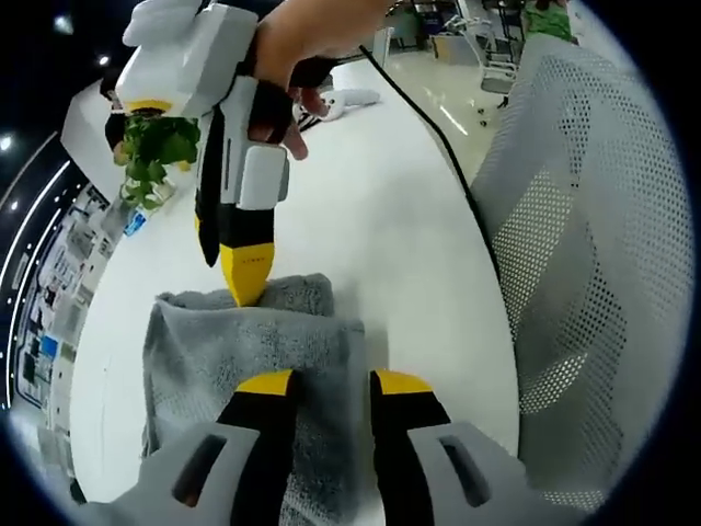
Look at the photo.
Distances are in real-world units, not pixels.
Between point column 507, row 146 and point column 213, row 407, how far is it? No need to be exact. Don't use digits.
Answer:
Twenty-eight centimetres.
Tell me the distance between the camera and point column 507, row 146. No need to be exact. Don't use digits.
Answer:
Thirteen centimetres.
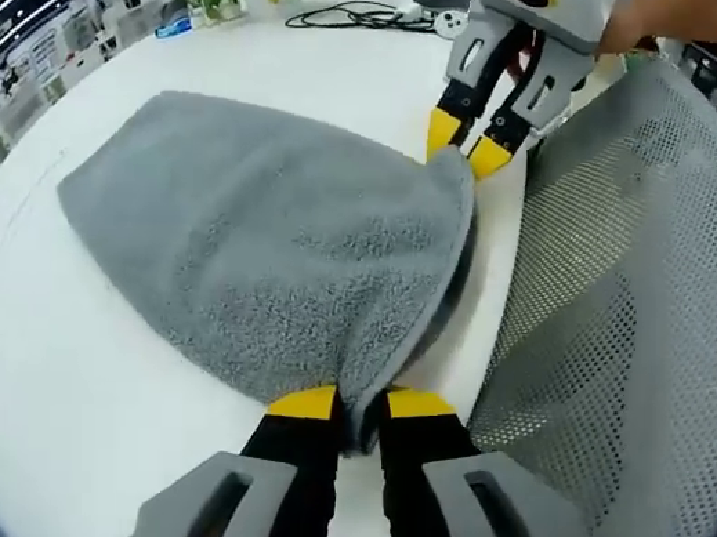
Between point column 408, row 50 and point column 440, row 167, how far is it? No need to be exact. Don't use digits.
Answer:
Thirty-one centimetres.
Tell me the distance between the camera and point column 440, row 167. No need to be exact. Don't use digits.
Answer:
Seventeen centimetres.
